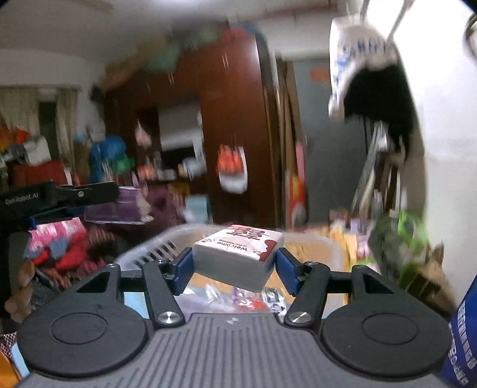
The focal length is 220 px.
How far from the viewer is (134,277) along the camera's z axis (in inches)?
3.30

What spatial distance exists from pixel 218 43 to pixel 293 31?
1.048 metres

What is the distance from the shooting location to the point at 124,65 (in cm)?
271.4

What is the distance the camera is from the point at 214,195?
8.634 feet

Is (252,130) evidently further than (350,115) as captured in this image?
Yes

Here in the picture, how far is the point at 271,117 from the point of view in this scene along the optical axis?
233.2 centimetres

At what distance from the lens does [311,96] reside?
7.367 ft

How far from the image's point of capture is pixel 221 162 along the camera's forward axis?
2.428 m

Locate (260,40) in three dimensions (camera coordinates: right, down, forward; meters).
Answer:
(0.288, -1.911, 2.173)

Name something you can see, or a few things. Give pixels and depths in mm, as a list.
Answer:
- dark red wardrobe (232,119): 2342 mm
- purple box (116,207): 186 mm
- pale plastic basket (313,239): 313 mm

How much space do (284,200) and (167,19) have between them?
3.060 metres

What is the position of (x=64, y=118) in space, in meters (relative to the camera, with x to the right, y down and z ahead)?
(-2.762, -1.299, 2.603)

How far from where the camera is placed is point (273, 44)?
2414mm

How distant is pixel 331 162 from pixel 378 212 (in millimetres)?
1228

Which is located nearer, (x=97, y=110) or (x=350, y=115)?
(x=350, y=115)

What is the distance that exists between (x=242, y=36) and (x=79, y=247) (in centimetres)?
253.5

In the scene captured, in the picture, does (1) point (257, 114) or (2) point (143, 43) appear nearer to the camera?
(1) point (257, 114)

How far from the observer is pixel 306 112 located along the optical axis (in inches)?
91.23
